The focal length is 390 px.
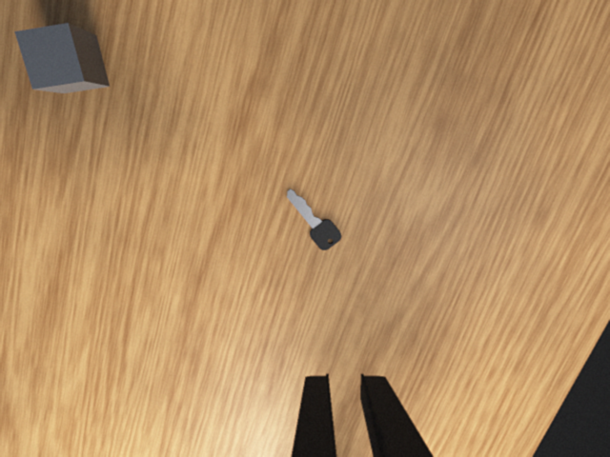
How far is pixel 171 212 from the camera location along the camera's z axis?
0.914 feet

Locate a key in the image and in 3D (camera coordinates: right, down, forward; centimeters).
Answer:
(318,226), at (1.0, -0.2, 27.9)

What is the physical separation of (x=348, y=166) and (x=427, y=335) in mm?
150

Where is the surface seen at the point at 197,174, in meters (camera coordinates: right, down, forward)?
(-0.076, -0.038, 0.272)

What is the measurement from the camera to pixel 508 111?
0.262 m

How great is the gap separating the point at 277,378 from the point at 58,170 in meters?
0.227

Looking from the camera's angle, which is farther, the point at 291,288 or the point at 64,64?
the point at 291,288

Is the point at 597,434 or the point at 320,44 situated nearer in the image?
the point at 320,44

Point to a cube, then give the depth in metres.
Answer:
(62, 58), 0.222 metres

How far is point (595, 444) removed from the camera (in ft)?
3.941

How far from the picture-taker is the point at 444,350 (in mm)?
310

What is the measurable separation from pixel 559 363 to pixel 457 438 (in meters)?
0.105

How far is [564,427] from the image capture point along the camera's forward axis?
1184mm

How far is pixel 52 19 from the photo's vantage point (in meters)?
0.245

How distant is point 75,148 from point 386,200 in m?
0.220

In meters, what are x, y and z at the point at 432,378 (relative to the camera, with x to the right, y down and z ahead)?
(0.105, 0.124, 0.317)

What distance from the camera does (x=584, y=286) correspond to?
0.296 m

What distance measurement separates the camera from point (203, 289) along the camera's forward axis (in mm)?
295

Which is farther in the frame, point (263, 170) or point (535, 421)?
point (535, 421)
